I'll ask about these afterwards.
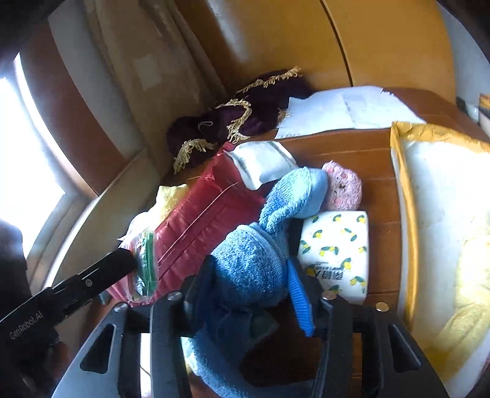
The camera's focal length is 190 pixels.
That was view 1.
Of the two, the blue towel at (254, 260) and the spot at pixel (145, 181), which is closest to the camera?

the blue towel at (254, 260)

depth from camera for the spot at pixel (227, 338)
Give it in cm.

approximately 9.2 cm

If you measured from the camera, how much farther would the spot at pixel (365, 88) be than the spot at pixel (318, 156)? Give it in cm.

approximately 12.3 cm

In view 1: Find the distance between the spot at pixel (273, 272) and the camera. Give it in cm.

approximately 11.1 cm

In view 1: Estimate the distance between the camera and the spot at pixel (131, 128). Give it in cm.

approximately 34.3 cm

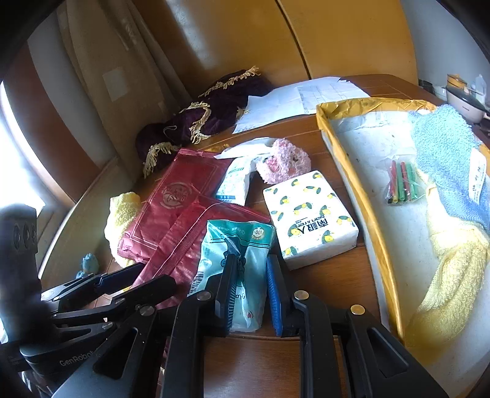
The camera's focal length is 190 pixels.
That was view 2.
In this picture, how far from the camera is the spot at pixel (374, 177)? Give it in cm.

approximately 15.0 cm

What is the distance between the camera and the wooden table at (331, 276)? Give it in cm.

approximately 11.8 cm

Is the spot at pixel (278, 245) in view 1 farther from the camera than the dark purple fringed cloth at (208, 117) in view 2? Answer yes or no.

no

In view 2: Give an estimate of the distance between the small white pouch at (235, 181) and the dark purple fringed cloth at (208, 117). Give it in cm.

approximately 26.6 cm

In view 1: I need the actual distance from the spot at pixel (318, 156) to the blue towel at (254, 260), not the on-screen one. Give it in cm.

approximately 19.7 cm

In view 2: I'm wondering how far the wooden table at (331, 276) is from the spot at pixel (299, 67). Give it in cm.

approximately 60.0 cm

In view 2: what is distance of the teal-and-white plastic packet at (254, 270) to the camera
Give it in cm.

approximately 11.6 cm

